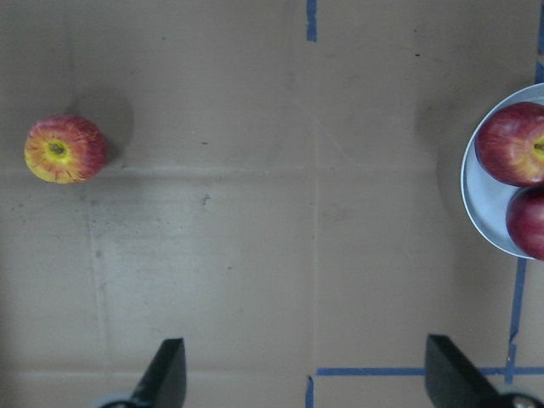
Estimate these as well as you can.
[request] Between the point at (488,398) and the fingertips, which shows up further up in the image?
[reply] the fingertips
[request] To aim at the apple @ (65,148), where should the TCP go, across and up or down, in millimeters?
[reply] left by 210 mm, up by 89 mm
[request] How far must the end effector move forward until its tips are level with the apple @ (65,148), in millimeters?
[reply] ~218 mm
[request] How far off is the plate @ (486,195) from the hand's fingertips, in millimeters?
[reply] ~345 mm
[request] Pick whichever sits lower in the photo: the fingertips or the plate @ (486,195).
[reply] the fingertips
